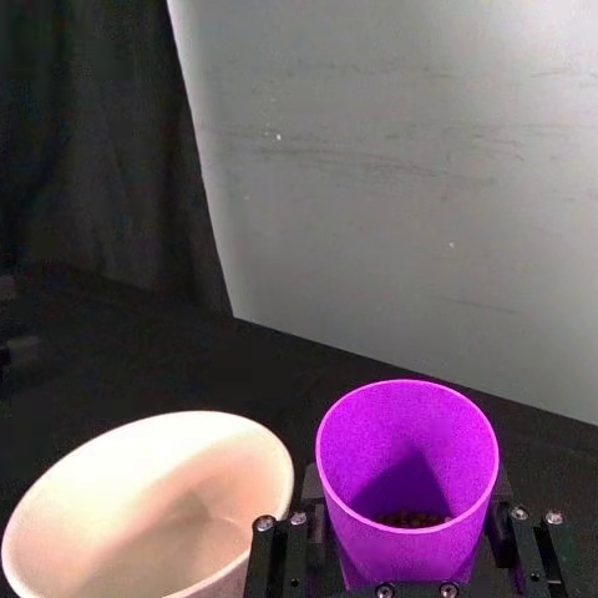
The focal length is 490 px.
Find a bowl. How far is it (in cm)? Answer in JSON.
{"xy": [146, 500], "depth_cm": 30.0}
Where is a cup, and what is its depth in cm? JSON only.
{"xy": [408, 479], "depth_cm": 16.9}
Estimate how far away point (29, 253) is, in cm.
79.6
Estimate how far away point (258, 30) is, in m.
0.782
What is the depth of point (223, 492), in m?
0.310
